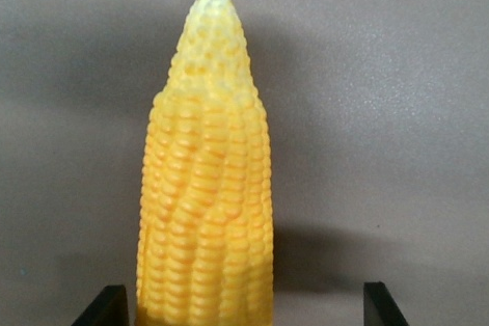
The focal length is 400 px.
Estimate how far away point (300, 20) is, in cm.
15.0
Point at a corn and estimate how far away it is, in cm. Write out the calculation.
Position in the image: (205, 255)
Opposite edges: (142, 189), (270, 193)
Size in pixels = sqrt((270 - 142)^2 + (193 - 189)^2) = 128 px
Actual size: about 4.2 cm
Distance from the camera = focal length * actual size / size in pixels = 400 * 4.2 / 128 = 13.1 cm
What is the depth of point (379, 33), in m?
0.151
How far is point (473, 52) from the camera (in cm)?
15.3
